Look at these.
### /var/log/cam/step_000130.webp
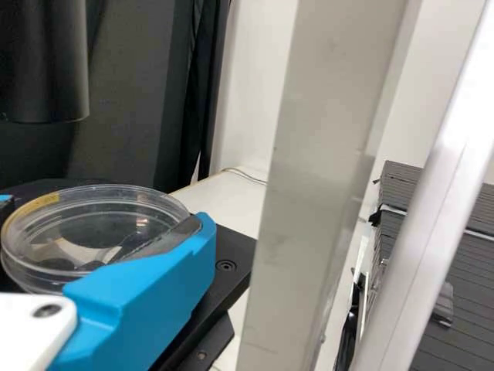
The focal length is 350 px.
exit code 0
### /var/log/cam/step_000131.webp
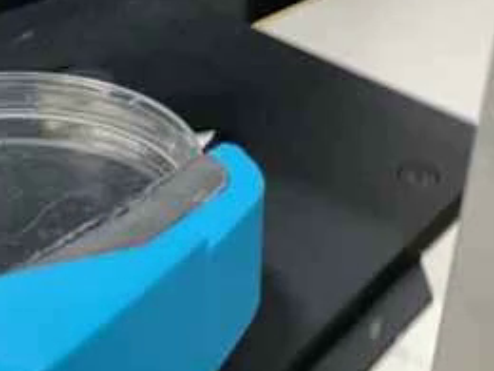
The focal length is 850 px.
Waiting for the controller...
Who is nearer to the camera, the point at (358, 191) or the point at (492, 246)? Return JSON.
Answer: {"value": "point at (492, 246)"}
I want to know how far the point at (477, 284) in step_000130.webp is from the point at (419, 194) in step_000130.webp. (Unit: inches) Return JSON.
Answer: {"value_in": 5.0}
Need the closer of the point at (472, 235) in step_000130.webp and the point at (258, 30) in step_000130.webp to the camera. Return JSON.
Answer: {"value": "point at (472, 235) in step_000130.webp"}
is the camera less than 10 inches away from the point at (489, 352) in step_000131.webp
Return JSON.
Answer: {"value": true}
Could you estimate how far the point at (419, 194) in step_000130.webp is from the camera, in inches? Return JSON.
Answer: {"value_in": 5.8}
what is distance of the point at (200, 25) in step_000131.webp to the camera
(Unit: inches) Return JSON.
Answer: {"value_in": 14.0}
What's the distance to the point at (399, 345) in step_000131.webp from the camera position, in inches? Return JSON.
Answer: {"value_in": 9.2}
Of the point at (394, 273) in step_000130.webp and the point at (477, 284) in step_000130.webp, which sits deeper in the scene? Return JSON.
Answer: {"value": "point at (477, 284) in step_000130.webp"}
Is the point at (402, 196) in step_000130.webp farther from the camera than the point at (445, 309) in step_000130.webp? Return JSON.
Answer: {"value": true}
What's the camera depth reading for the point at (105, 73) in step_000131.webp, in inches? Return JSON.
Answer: {"value_in": 12.6}
